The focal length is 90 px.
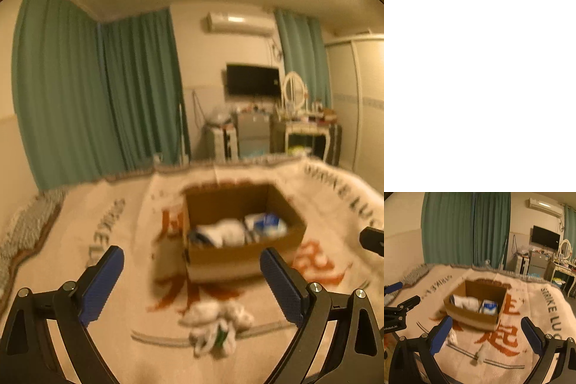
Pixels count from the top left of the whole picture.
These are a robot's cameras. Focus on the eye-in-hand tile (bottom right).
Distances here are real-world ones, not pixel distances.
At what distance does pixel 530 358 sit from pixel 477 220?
2601mm

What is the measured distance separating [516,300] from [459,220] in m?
1.82

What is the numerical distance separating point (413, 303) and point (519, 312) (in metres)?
0.42

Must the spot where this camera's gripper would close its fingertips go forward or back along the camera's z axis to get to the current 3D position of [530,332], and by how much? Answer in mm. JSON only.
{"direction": "back", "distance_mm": 50}

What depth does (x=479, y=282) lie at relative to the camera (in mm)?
447

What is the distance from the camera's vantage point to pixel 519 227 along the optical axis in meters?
1.64

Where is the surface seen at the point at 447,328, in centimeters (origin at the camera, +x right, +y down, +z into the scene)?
(-3.8, 4.6, 9.5)

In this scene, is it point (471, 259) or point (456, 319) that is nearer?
point (456, 319)

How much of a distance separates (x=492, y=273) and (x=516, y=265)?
1285mm

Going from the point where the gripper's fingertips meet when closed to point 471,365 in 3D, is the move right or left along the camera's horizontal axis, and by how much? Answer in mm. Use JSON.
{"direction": "left", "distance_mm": 45}

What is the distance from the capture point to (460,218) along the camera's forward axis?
143.5 cm

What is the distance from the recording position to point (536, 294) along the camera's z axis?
0.47 metres

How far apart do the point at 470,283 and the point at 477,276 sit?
0.24 metres

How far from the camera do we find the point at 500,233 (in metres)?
1.90

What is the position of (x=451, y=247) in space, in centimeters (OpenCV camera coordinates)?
(-53.5, -73.9, 149.9)

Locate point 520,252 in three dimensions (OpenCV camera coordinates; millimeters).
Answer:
(831, -759, 1686)

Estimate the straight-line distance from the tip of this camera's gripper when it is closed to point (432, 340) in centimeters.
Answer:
8.4

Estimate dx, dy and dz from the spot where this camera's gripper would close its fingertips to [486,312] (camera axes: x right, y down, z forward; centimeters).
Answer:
(1.1, 4.9, 19.7)

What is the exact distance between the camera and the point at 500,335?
0.31m

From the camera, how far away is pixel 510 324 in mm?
351

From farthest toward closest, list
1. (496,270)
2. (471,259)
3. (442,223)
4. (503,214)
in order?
(471,259)
(503,214)
(442,223)
(496,270)

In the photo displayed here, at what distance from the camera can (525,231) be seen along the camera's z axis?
161.9cm

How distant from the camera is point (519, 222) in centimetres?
157.5

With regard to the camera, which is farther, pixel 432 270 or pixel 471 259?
pixel 471 259

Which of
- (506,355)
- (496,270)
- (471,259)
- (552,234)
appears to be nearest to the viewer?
(506,355)

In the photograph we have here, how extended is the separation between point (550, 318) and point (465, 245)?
2094 mm

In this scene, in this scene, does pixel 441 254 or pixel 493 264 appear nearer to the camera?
pixel 441 254
